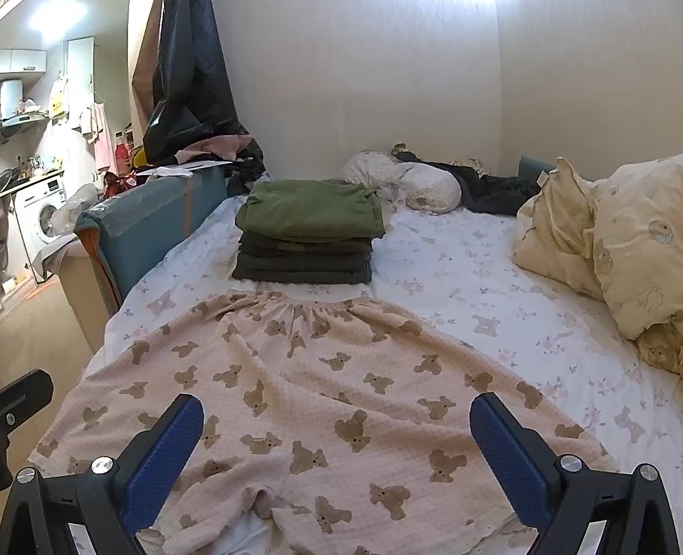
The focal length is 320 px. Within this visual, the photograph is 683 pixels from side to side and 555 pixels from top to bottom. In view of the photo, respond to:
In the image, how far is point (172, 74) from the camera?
2.817 ft

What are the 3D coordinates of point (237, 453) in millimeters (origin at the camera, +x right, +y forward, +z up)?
(-113, 298, -189)

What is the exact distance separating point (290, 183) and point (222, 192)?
692 millimetres

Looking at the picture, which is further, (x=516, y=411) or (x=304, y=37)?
(x=304, y=37)

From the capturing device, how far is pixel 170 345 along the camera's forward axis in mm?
456

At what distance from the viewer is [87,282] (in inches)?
28.02

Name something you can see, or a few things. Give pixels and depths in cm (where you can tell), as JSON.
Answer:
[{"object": "cream duvet", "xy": [674, 266]}, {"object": "pillow", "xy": [418, 185], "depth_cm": 115.5}]

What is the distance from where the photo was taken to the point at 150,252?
2.120 ft

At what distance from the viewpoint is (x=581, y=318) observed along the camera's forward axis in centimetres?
49.7

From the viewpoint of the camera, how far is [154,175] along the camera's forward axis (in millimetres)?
833

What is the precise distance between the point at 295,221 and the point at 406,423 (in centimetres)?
40.9

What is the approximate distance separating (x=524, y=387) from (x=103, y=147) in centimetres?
325.2

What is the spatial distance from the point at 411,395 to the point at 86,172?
320.9cm

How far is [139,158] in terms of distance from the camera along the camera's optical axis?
3.408 feet

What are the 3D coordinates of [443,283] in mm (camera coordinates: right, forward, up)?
(207, 634, -10)

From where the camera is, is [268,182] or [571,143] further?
[571,143]

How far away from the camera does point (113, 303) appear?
1.740ft

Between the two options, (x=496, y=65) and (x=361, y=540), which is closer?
(x=361, y=540)
